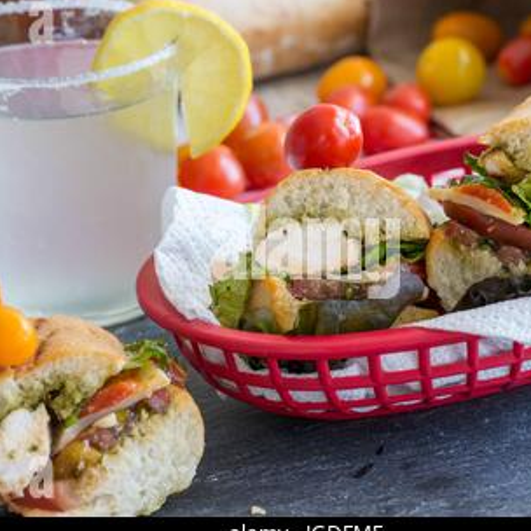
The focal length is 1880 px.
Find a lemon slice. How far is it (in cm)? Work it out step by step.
Pixel: (193, 67)
Edge pixels: (121, 13), (236, 123)
Size in the image = √((236 − 121)² + (123 − 13)²) = 159 px
True size ≈ 5.7 cm
Depth = focal length × true size / size in the image = 1880 × 5.7 / 159 = 67.4 cm
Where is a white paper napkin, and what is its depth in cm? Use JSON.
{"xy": [498, 322], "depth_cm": 56.6}
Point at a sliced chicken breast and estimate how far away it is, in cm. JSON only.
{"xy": [13, 451], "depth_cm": 54.3}
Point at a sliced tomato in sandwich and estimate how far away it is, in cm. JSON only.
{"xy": [505, 231], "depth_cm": 58.5}
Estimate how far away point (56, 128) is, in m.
0.660
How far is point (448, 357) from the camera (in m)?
0.580
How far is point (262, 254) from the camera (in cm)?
59.5
